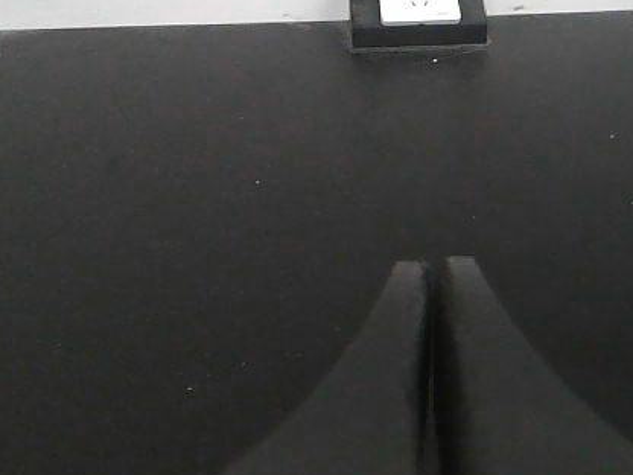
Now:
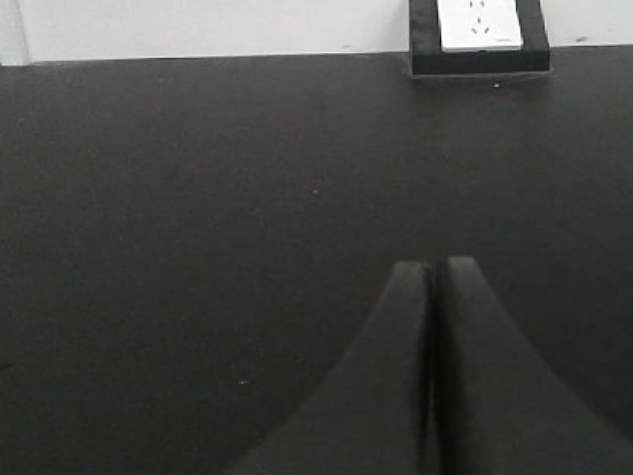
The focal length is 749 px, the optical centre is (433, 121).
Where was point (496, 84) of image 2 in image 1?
[436, 58]
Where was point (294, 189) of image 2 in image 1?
[238, 175]
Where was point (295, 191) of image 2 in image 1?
[240, 177]
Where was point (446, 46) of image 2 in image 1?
[386, 19]
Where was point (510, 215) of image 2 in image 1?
[450, 199]
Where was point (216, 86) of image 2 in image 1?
[152, 59]
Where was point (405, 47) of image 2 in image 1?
[345, 17]
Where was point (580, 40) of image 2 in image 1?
[517, 8]
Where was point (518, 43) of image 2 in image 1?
[456, 16]
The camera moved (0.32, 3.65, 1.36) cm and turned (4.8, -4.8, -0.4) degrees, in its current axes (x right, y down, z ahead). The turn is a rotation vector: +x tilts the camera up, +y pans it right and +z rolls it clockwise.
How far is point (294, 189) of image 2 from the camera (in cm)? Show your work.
In image 1: (238, 175)
Lens distortion: small
Without the rotation = (238, 175) rotated by (-4.8, 4.8, 0.4) degrees = (302, 236)
Shift in y = 236 - 189 = 47 px
Pixels from centre = 236 - 121 = 115 px
Depth = (focal length * move down - pixels from centre * move ahead) / shift = (749 * 3.65 - 115 * 1.36) / 47 = (2733.85 - 156.4) / 47 = 2577.45 / 47 = 54.8 cm
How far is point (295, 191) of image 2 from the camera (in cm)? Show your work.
In image 1: (240, 177)
Lens distortion: small
Without the rotation = (240, 177) rotated by (-4.8, 4.8, 0.4) degrees = (304, 238)
Shift in y = 238 - 191 = 47 px
Pixels from centre = 238 - 121 = 117 px
Depth = (focal length * move down - pixels from centre * move ahead) / shift = (749 * 3.65 - 117 * 1.36) / 47 = (2733.85 - 159.12) / 47 = 2574.73 / 47 = 54.8 cm
